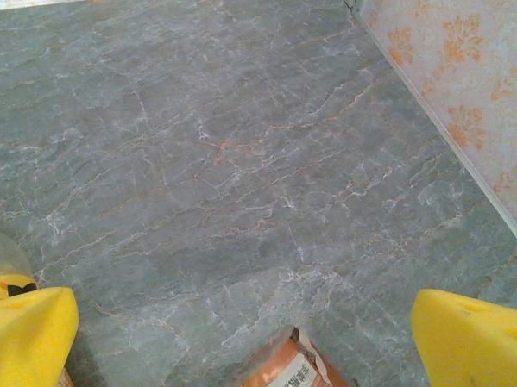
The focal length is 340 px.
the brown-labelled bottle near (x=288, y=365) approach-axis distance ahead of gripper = 3.6 centimeters
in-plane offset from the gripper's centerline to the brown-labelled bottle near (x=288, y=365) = Right: 2.1 centimeters, down: 7.8 centimeters
